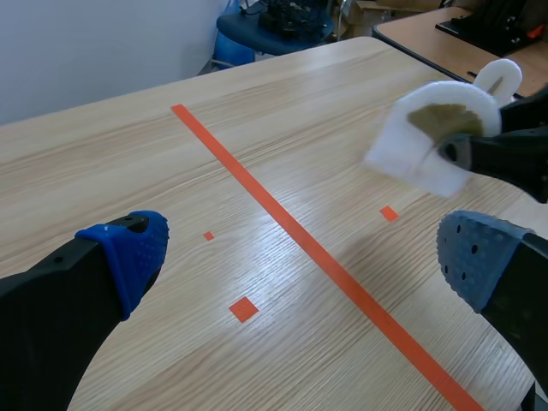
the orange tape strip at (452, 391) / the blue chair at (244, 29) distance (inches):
60.4
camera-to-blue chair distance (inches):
57.3
